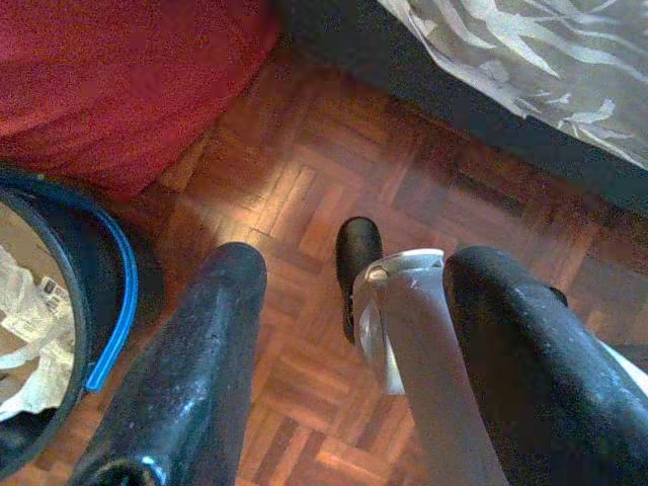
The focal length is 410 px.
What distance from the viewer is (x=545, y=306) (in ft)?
0.229

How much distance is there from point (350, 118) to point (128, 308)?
418mm

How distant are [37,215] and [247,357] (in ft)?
1.161

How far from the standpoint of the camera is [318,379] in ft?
2.147

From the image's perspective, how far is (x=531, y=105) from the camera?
1.337 feet

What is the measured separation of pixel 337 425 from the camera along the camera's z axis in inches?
25.92

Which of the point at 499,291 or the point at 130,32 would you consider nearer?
the point at 499,291

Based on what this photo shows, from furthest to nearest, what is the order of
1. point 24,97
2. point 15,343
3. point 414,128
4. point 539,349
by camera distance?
point 414,128 > point 15,343 > point 24,97 > point 539,349

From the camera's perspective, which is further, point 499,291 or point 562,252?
point 562,252

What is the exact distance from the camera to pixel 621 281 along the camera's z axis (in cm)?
64.7

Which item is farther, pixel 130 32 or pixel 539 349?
pixel 130 32

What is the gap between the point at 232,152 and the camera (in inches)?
25.12

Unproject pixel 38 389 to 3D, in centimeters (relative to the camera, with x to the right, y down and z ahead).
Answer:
(-29.4, 15.3, 41.7)

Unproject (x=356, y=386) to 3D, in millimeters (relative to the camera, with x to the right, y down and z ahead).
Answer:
(54, 234, 655)

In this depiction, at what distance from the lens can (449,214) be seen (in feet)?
2.099

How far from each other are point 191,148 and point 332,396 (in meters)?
0.455

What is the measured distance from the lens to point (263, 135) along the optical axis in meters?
0.638

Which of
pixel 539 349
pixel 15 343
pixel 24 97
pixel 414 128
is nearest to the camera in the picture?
pixel 539 349

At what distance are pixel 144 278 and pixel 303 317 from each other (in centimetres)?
25.4

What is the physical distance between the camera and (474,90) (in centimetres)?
43.1

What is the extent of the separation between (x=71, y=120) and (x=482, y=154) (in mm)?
553

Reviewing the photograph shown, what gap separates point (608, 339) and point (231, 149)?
2.240 ft

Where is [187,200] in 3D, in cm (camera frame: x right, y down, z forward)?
(-21.4, -6.5, 64.1)
